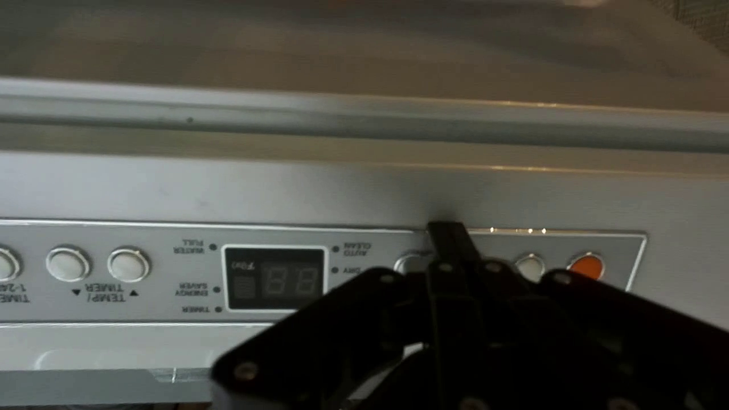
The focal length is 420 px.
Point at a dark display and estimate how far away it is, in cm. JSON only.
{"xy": [274, 277], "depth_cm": 17.4}
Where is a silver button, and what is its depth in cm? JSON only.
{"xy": [127, 263], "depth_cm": 16.4}
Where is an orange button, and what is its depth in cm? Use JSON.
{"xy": [588, 263], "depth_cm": 18.3}
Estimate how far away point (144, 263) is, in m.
0.165
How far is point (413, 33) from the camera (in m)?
0.204
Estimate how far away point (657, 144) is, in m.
0.180
